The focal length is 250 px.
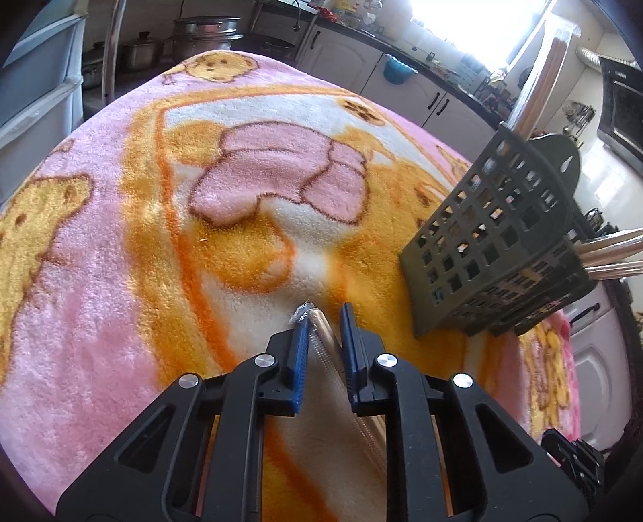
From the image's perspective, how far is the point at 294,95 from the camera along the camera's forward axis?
0.983ft

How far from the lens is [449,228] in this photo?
0.453 feet

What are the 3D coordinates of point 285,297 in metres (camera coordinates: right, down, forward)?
(-0.018, 0.021, 0.125)

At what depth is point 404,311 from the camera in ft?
0.497

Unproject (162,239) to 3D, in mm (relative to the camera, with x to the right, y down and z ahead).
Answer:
(-85, -9, 113)

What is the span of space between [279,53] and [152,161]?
4.089ft

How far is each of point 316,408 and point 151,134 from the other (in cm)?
22.8

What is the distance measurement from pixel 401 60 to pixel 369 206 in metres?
1.337

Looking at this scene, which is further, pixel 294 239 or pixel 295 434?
pixel 294 239

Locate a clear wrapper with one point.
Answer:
(321, 335)

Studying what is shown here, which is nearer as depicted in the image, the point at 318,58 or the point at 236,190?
the point at 236,190

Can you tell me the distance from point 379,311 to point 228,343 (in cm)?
8.8

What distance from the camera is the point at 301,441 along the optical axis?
86mm

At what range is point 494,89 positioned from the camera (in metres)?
1.165

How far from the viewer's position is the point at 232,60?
0.310m

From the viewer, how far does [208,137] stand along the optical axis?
0.174 m

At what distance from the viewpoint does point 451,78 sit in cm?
118.8

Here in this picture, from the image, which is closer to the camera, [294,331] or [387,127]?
[294,331]

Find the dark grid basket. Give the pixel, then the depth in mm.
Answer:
(482, 241), 111 mm
